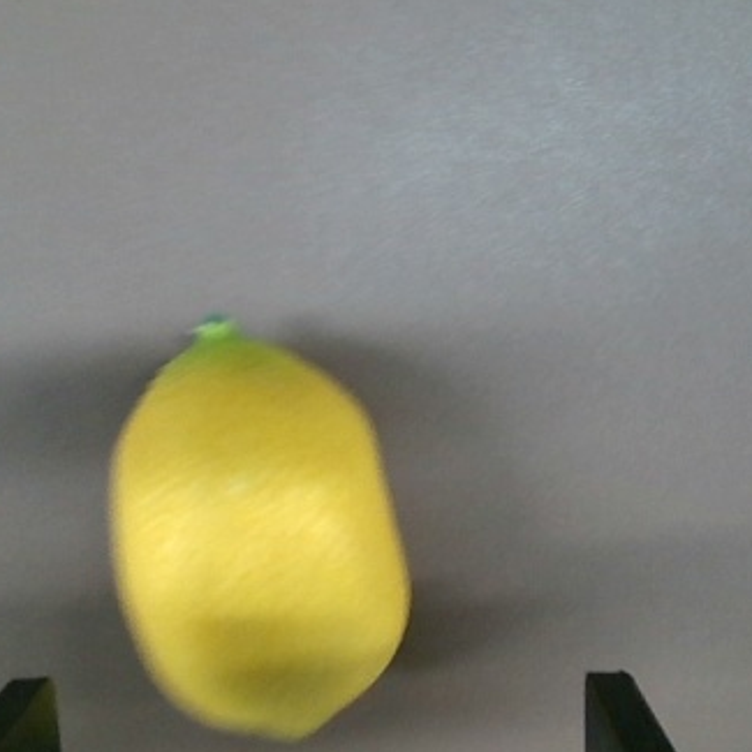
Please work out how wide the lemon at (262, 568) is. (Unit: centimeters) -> Approx. 6.0 cm.
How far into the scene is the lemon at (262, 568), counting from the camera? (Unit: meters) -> Approx. 0.179 m.
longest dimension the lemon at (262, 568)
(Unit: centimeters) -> Approx. 9.5 cm.
